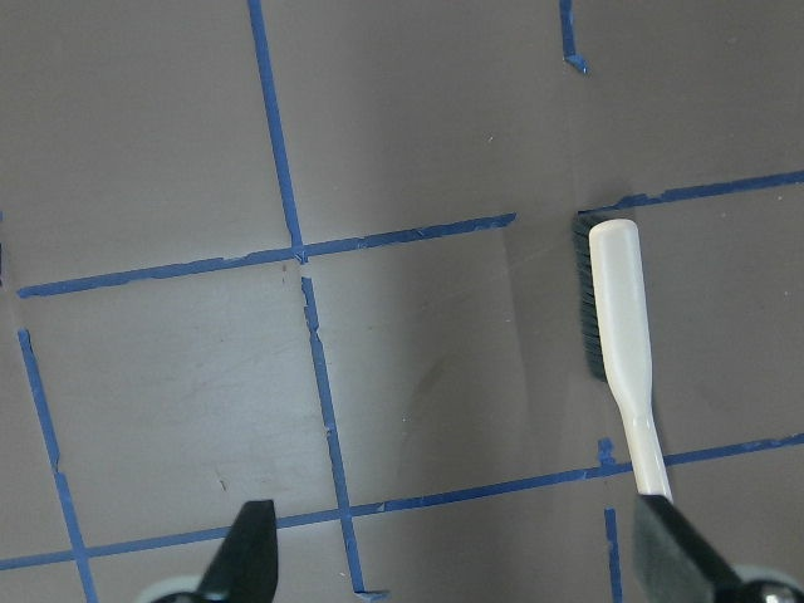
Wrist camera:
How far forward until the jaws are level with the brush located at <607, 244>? about 11.9 inches
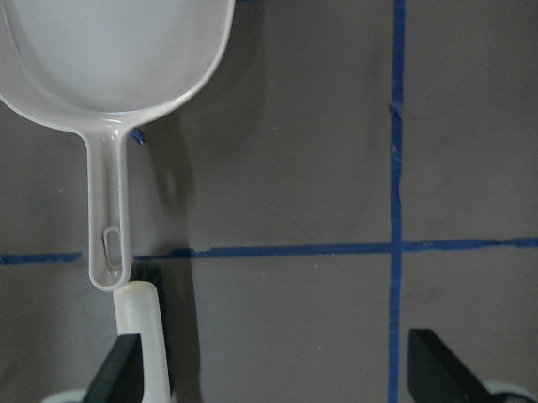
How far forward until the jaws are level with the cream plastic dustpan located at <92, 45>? about 10.1 inches
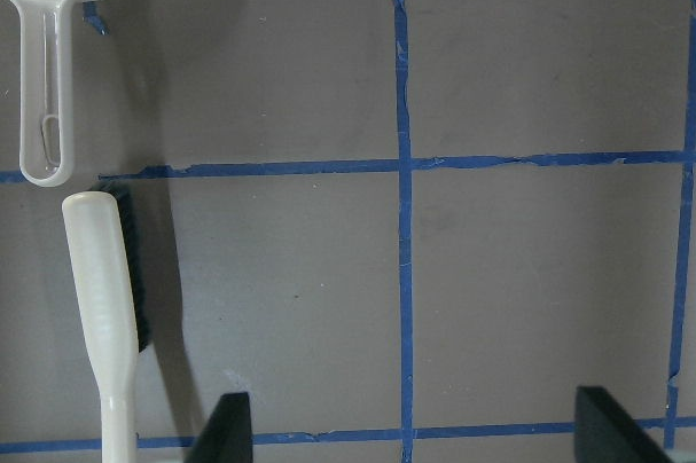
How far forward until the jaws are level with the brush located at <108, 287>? about 8.9 inches
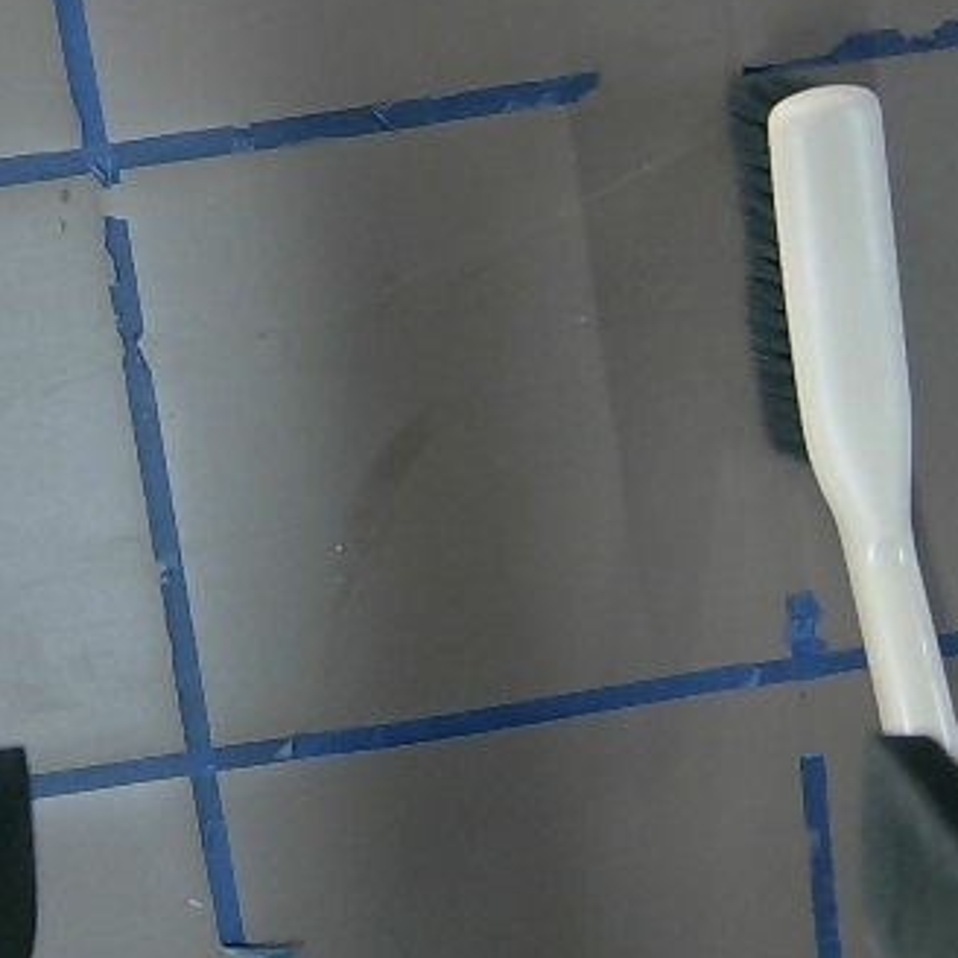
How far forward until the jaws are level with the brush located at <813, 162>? about 12.0 inches
